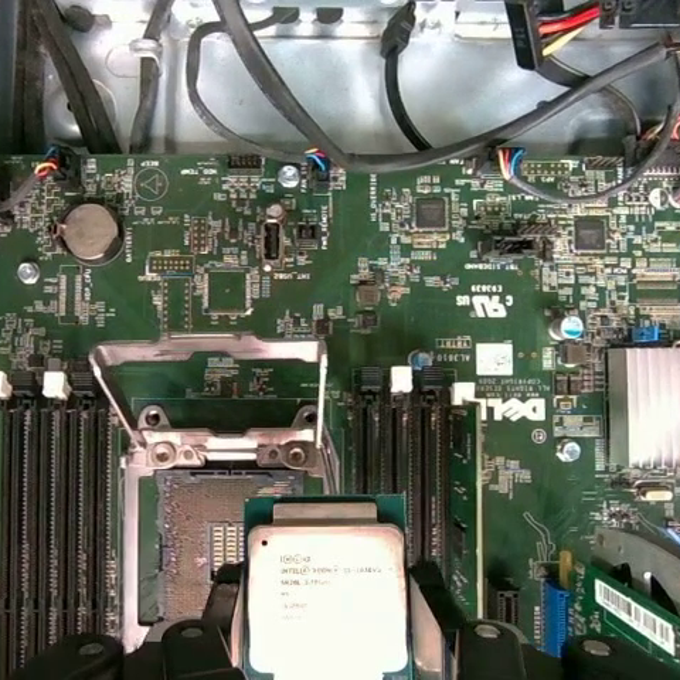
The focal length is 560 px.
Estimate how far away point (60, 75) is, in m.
0.214
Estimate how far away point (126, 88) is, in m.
0.224
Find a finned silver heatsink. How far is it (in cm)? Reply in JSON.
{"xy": [673, 395], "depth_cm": 18.9}
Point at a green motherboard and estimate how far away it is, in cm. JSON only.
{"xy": [444, 275], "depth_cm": 20.3}
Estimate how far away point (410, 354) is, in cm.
20.2
